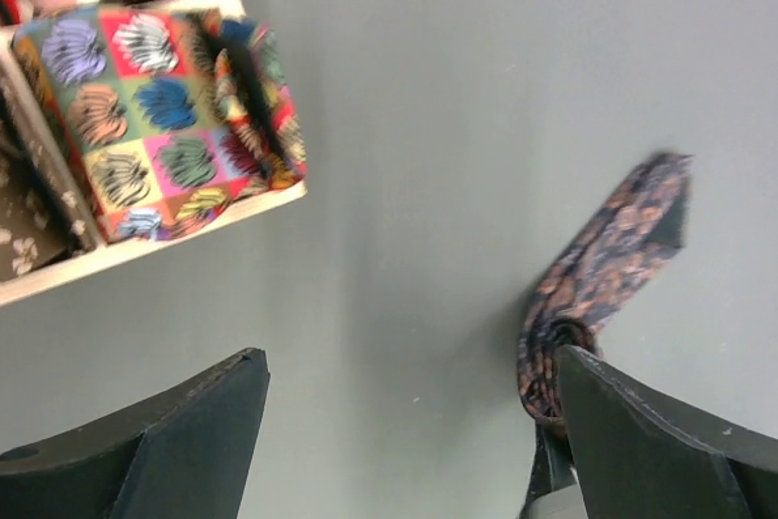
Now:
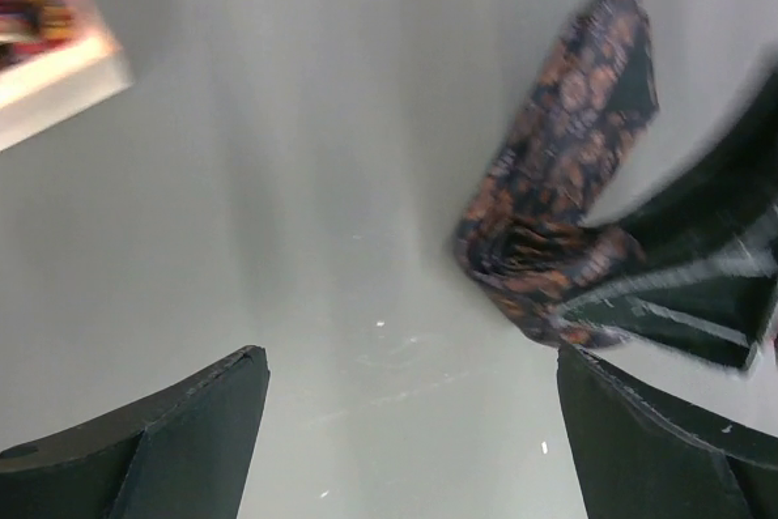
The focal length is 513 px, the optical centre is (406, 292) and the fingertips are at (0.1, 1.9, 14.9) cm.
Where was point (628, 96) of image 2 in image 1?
[665, 231]
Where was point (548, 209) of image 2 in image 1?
[591, 299]
